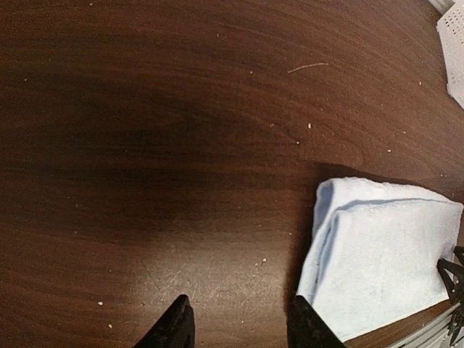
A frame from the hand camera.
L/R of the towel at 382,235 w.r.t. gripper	right
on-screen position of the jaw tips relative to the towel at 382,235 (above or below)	below
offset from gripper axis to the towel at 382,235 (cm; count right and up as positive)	16, -7
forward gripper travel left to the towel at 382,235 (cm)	13
